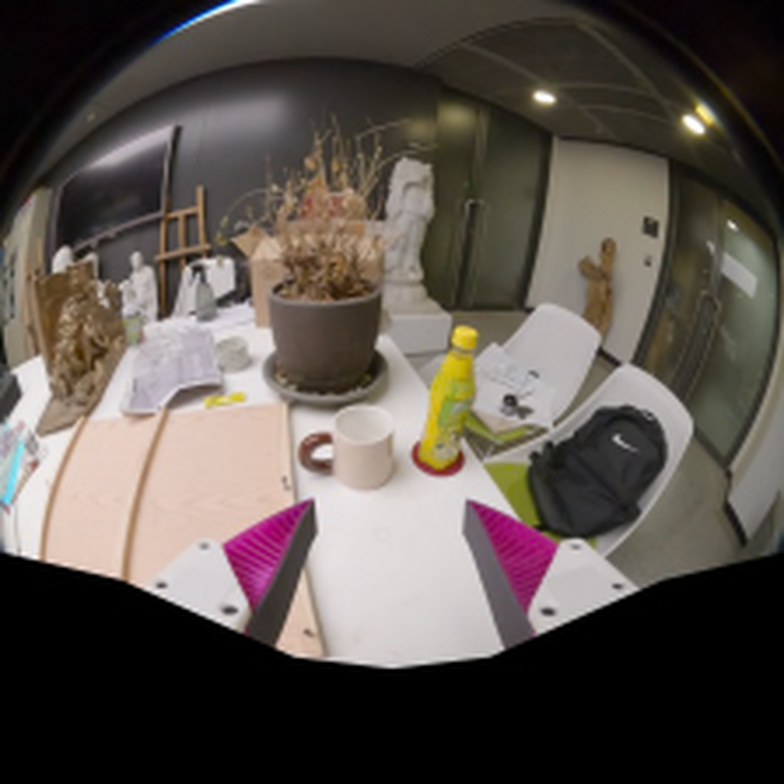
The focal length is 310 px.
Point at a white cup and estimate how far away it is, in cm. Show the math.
Location: (362, 449)
Endpoints: (299, 448), (390, 448)
Span in pixels = 390 - 299 = 91 px
Physical span ≈ 12.5 cm
Depth = focal length * physical span / span in pixels = 310 * 12.5 / 91 = 42.6 cm
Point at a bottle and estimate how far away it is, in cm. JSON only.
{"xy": [453, 390], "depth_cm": 39.4}
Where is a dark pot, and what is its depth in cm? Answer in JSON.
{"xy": [320, 348], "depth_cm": 52.8}
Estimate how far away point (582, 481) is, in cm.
70.5
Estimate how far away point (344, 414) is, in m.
0.440
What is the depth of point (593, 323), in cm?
272.4
